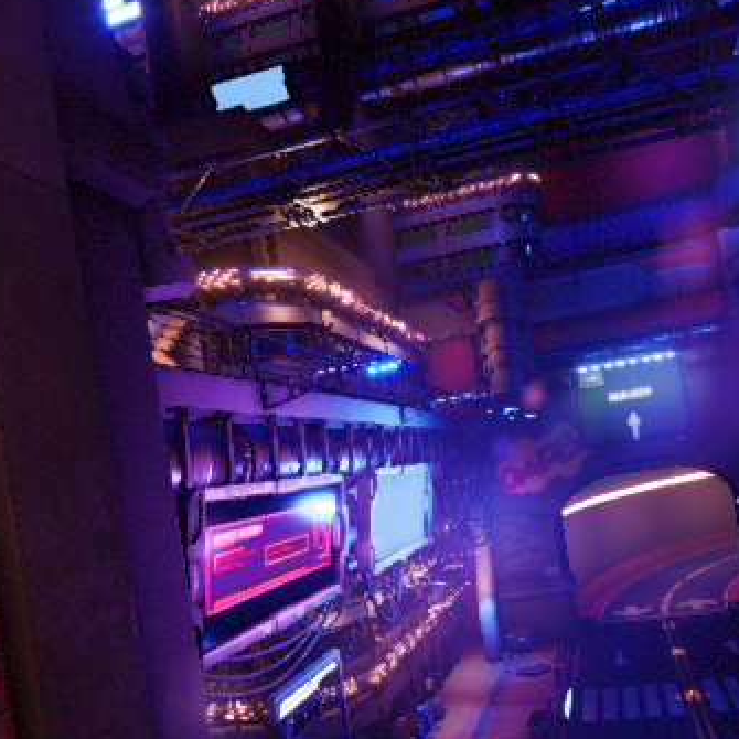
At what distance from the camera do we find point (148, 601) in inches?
365

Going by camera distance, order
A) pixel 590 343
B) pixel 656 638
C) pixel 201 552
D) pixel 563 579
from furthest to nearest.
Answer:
1. pixel 590 343
2. pixel 563 579
3. pixel 656 638
4. pixel 201 552

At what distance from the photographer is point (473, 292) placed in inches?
2086

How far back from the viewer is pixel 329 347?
3424 cm

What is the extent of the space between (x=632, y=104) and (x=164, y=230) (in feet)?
56.7

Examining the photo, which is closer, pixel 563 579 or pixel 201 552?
pixel 201 552

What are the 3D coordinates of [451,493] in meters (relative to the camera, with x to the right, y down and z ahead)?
(4.40, 6.61, 36.44)

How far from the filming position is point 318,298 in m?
34.7

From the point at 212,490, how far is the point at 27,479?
6147mm

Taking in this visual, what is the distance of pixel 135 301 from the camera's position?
10.5 m

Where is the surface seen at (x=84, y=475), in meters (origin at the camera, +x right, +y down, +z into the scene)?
(-2.66, 1.06, 7.06)

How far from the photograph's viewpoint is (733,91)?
2239cm

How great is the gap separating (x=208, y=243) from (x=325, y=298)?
6328mm

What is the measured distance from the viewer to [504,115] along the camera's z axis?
85.5 feet

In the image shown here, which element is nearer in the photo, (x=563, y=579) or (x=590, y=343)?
(x=563, y=579)

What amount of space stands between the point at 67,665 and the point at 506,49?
5879cm

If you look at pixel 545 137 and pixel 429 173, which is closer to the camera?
pixel 545 137

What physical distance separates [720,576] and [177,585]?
199ft

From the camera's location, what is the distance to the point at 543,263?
197 feet

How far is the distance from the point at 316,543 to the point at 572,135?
642 inches

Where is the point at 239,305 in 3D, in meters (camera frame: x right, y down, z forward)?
(-5.45, -2.57, 32.51)

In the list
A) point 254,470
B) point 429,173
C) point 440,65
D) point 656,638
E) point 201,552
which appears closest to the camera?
point 201,552

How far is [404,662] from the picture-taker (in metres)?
36.5
